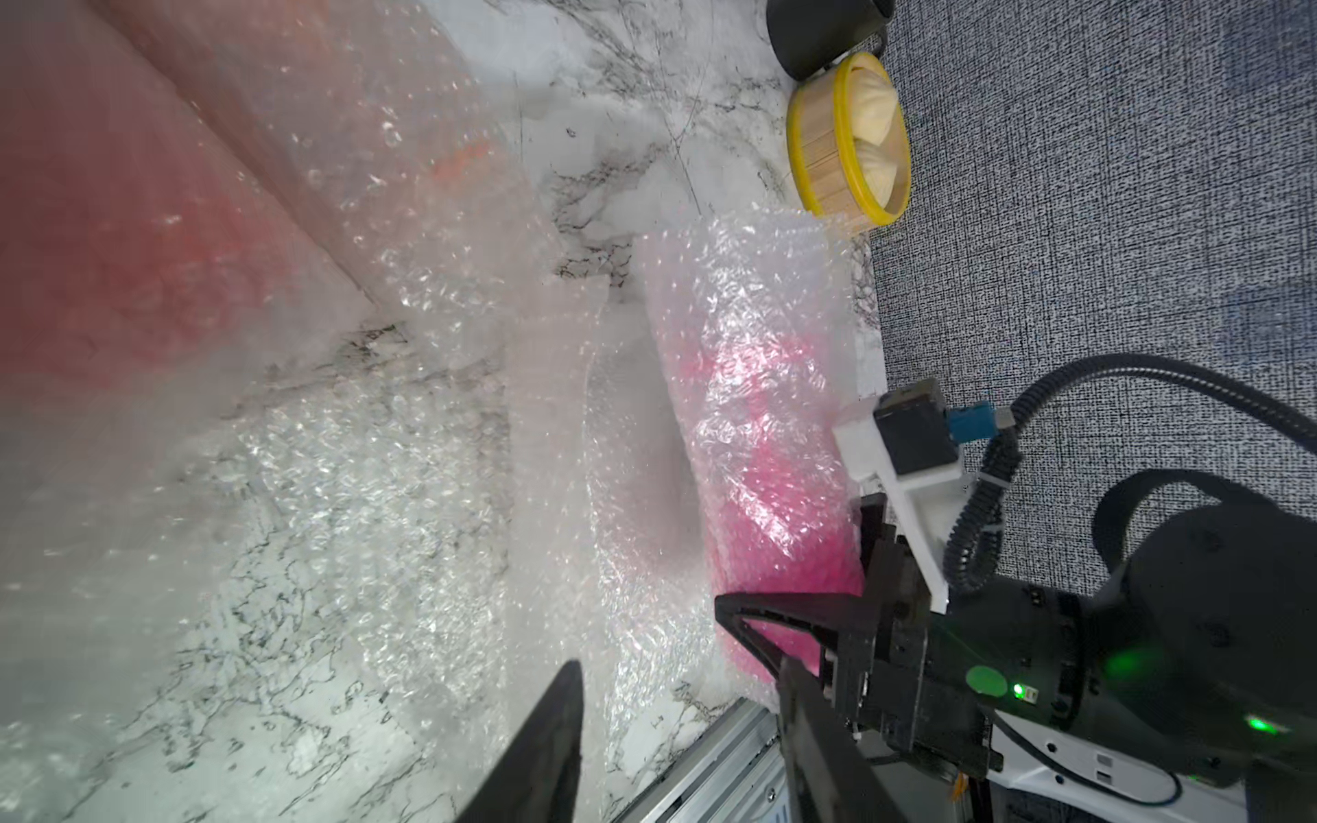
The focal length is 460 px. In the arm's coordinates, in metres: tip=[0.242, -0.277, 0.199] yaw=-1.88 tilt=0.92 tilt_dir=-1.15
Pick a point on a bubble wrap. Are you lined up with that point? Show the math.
Bubble wrap: pixel (398, 499)
Going straight down, the gripper lands at: (673, 680)
Gap right in the picture ≈ -0.006 m
Gap up in the picture ≈ 0.026 m
Picture right, in the arm's axes = (cos(yaw), sin(yaw)) = (cos(-1.88), sin(-1.88)) = (-0.304, -0.953)
Picture up, in the arm's axes = (-sin(yaw), cos(yaw)) = (0.953, -0.304)
Move = gap right × picture right + gap up × picture up = -0.006 × (-0.304, -0.953) + 0.026 × (0.953, -0.304) = (0.027, -0.002) m
Target = tip + move = (0.242, -0.277) + (0.027, -0.002) = (0.269, -0.279) m
Length of the move = √(0.027² + (-0.002)²) = 0.027 m
Lined up (within 0.02 m)? 0.027 ≥ 0.02, so no
